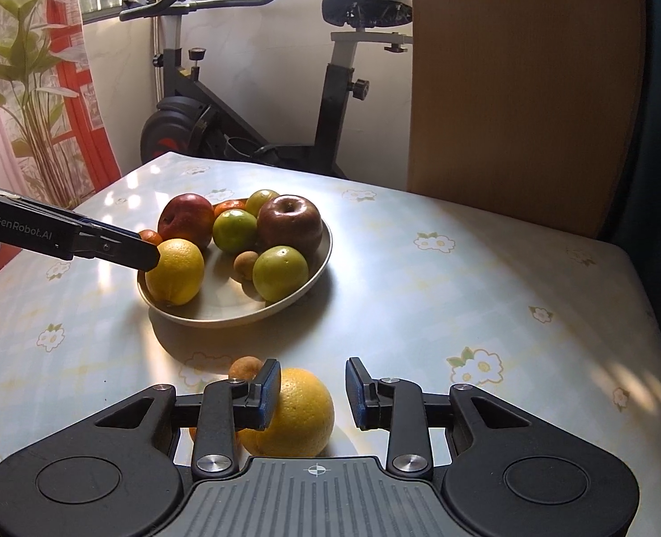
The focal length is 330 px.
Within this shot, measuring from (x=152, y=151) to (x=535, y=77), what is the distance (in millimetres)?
1217

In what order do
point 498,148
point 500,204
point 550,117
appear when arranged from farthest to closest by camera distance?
point 500,204 → point 498,148 → point 550,117

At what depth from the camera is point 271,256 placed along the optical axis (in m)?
0.267

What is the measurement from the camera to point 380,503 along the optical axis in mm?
45

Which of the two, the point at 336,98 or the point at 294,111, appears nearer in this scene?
the point at 336,98

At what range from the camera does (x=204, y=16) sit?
37.33 inches

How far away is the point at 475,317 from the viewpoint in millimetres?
266

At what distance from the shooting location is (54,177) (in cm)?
64.5

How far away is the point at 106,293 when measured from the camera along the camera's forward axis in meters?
0.306

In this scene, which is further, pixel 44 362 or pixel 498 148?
pixel 498 148

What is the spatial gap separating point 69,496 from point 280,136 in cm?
126.5

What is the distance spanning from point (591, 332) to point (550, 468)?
0.923ft

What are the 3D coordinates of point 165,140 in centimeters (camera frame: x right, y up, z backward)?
(-57.1, 46.0, -101.3)

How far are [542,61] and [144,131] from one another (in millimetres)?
1223

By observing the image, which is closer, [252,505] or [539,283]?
[252,505]

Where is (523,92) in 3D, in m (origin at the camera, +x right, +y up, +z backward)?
(0.240, 0.219, -0.321)

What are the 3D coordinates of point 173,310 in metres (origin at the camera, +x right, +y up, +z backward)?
(-0.142, -0.037, -0.278)

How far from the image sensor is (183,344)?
0.255 m

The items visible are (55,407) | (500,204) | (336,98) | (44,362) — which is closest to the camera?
(55,407)

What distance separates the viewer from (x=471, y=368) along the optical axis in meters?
0.227

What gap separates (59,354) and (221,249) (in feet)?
0.665

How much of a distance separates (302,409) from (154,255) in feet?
0.429

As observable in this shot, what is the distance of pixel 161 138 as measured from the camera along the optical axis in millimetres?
1018
